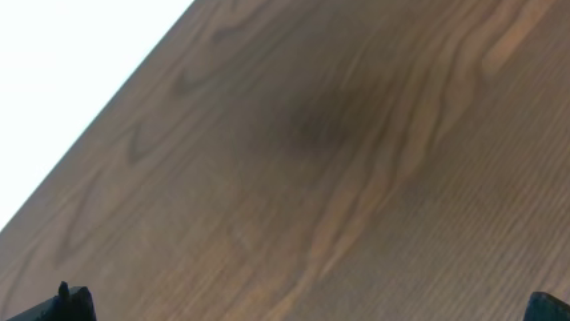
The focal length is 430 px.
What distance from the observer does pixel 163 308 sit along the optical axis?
420mm

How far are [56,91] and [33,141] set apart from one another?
0.068 m

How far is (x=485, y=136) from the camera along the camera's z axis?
0.347 metres

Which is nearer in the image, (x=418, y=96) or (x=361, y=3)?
(x=418, y=96)

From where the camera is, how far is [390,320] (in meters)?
0.332

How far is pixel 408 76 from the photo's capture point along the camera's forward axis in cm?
39.3

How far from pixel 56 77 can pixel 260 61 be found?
0.225 m

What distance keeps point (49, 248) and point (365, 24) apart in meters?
0.429

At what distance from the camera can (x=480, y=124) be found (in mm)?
352

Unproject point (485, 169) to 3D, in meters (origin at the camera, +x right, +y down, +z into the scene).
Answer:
(0.162, 0.007, 0.339)

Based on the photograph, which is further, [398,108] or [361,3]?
[361,3]

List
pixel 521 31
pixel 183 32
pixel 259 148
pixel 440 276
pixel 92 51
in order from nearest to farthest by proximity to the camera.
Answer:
pixel 440 276 < pixel 521 31 < pixel 259 148 < pixel 92 51 < pixel 183 32

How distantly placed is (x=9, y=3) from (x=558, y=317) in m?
0.492

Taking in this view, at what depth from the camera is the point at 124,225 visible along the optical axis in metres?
0.472

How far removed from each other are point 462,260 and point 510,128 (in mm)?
114

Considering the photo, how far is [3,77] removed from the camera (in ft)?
1.476

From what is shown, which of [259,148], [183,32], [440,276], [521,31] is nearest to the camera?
[440,276]

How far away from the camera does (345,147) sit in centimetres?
39.6

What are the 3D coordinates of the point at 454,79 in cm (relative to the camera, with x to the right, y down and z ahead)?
(15.0, -7.2, 37.4)

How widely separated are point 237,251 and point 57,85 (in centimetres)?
28.0

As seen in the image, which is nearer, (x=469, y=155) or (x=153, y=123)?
(x=469, y=155)

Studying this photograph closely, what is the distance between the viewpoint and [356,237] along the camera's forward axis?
0.364 m

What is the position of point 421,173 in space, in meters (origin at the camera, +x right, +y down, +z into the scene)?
(0.116, 0.011, 0.359)
